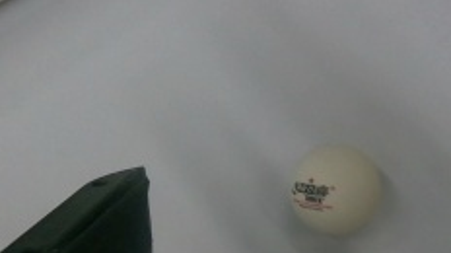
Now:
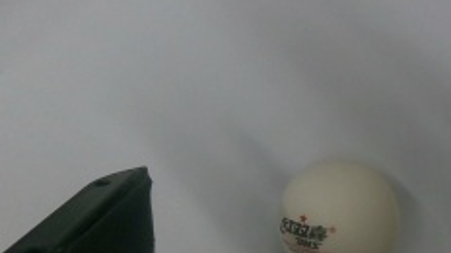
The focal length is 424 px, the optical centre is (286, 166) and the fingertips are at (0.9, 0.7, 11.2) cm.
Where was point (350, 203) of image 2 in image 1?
[346, 173]
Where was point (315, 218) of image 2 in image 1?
[320, 181]
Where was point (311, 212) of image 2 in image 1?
[317, 176]
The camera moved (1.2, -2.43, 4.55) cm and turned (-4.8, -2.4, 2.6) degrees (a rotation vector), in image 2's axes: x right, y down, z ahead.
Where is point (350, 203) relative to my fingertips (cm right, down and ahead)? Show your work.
Match in image 1: (346, 173)
Lens distortion: small
Without the rotation = (346, 173) rotated by (4.8, 2.4, -2.6) degrees = (364, 134)
Shift in y = 134 - 203 = -69 px
Pixels from centre = 134 - 166 = -32 px
Depth = (focal length * move down - pixels from centre * move ahead) / shift = (424 * (-2.43) - (-32) * 4.55) / (-69) = (-1030.32 - (-145.6)) / (-69) = -884.72 / (-69) = 12.8 cm
Right of the camera = (x - centre x) * depth / focal length = (350 - 286) * 12.8 / 424 = 1.9 cm
Down from the camera = (y - centre y) * depth / focal length = (203 - 166) * 12.8 / 424 = 1.1 cm
From the fingertips = (right, down, depth) - fingertips = (1.9, 1.1, 12.8) - (0.9, 0.7, 11.2) = (1.0, 0.4, 1.6) cm
Between the fingers? maybe
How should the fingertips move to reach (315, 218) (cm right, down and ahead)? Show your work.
Match in image 1: (320, 181)
Lens distortion: small
Without the rotation = (320, 181) rotated by (4.8, 2.4, -2.6) degrees = (338, 143)
Shift in y = 143 - 218 = -75 px
Pixels from centre = 143 - 166 = -23 px
Depth = (focal length * move down - pixels from centre * move ahead) / shift = (424 * (-2.43) - (-23) * 4.55) / (-75) = (-1030.32 - (-104.65)) / (-75) = -925.67 / (-75) = 12.3 cm
Right of the camera = (x - centre x) * depth / focal length = (315 - 286) * 12.3 / 424 = 0.8 cm
Down from the camera = (y - centre y) * depth / focal length = (218 - 166) * 12.3 / 424 = 1.5 cm
From the fingertips = (right, down, depth) - fingertips = (0.8, 1.5, 12.3) - (0.9, 0.7, 11.2) = (-0.1, 0.8, 1.1) cm
Between the fingers? maybe
